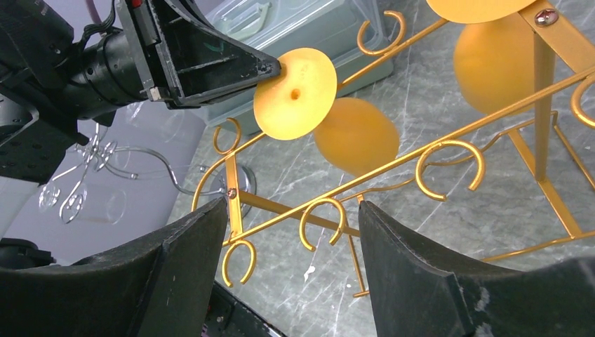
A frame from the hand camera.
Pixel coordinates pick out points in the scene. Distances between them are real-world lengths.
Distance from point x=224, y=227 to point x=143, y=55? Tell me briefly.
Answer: Around 6.5 inches.
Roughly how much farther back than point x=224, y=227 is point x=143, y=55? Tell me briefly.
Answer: 3.3 inches.
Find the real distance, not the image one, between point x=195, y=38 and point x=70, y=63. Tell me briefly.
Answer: ~4.3 inches
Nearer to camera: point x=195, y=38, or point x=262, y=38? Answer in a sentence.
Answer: Point x=195, y=38 is closest.
